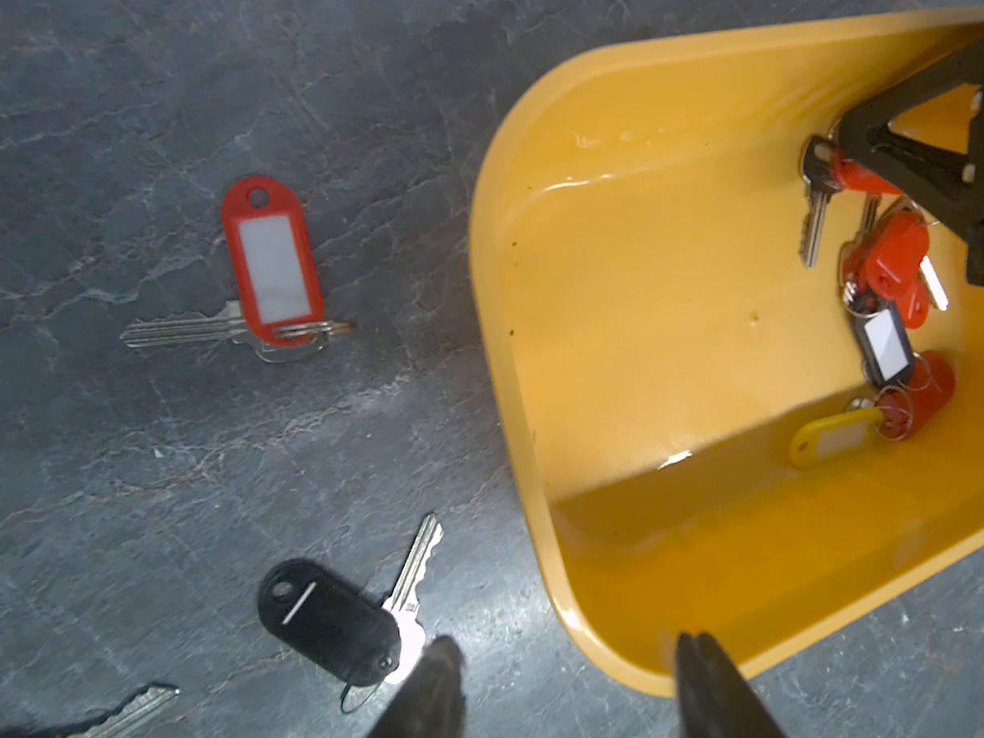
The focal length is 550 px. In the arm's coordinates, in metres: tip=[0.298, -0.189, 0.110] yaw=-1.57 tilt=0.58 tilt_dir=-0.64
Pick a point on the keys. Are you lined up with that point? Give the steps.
Keys: at (887, 271)
Spot straight below the gripper: (463, 499)
Gap right in the image ≈ 0.181 m
Gap up in the image ≈ 0.079 m
Image right, in the arm's axes = (cos(yaw), sin(yaw)) = (cos(-1.57), sin(-1.57)) = (0.001, -1.000)
Image up, in the arm's axes = (-sin(yaw), cos(yaw)) = (1.000, 0.001)
Move = gap right × image right + gap up × image up = 0.181 × (0.001, -1.000) + 0.079 × (1.000, 0.001) = (0.079, -0.181) m
Target = tip + move = (0.298, -0.189) + (0.079, -0.181) = (0.377, -0.370) m
Distance to move = √(0.079² + (-0.181)²) = 0.197 m
Lined up (within 0.02 m)? 0.197 ≥ 0.02, so no
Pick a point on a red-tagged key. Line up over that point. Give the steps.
Red-tagged key: at (819, 193)
Spot straight below the gripper: (463, 499)
Gap right in the image ≈ 0.151 m
Gap up in the image ≈ 0.110 m
Image right, in the arm's axes = (cos(yaw), sin(yaw)) = (cos(-1.57), sin(-1.57)) = (0.001, -1.000)
Image up, in the arm's axes = (-sin(yaw), cos(yaw)) = (1.000, 0.001)
Move = gap right × image right + gap up × image up = 0.151 × (0.001, -1.000) + 0.110 × (1.000, 0.001) = (0.110, -0.151) m
Target = tip + move = (0.298, -0.189) + (0.110, -0.151) = (0.408, -0.340) m
Distance to move = √(0.110² + (-0.151)²) = 0.187 m
Already lined up (within 0.02 m)? 0.187 ≥ 0.02, so no
